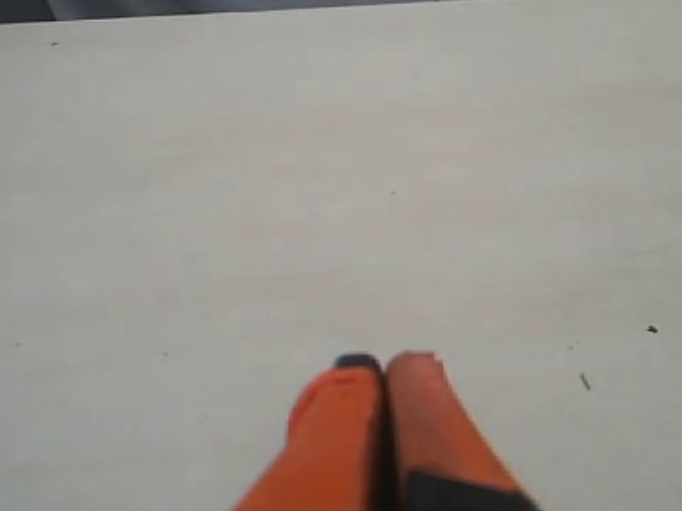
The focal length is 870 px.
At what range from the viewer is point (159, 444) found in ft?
1.12

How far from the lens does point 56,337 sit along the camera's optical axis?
392mm

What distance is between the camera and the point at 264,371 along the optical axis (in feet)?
1.21

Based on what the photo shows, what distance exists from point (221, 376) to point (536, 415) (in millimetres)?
127

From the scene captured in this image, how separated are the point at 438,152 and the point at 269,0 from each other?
410 mm

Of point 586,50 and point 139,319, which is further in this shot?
point 586,50

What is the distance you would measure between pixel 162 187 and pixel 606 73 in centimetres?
29.4

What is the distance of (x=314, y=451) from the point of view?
0.09 m

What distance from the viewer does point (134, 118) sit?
541 mm

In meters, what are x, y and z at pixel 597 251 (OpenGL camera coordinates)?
(0.123, 0.002, -0.417)

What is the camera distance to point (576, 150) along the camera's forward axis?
19.29 inches

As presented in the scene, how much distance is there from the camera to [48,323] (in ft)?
1.31

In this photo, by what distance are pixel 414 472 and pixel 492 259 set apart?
0.34 m

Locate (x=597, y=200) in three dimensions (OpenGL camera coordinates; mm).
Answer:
(133, 29, -450)

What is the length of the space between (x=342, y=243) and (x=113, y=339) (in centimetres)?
11.6

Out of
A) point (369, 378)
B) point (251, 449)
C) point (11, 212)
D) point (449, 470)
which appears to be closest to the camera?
point (449, 470)

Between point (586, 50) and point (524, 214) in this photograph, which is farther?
point (586, 50)

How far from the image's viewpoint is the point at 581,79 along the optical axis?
0.56 meters

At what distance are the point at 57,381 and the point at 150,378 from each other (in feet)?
0.12

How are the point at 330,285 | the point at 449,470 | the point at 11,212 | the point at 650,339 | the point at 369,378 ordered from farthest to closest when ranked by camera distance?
the point at 11,212
the point at 330,285
the point at 650,339
the point at 369,378
the point at 449,470

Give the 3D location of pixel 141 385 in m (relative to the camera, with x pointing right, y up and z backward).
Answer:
(-0.081, -0.052, -0.367)

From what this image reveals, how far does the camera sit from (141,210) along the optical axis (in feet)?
1.52

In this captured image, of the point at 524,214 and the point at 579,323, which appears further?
the point at 524,214
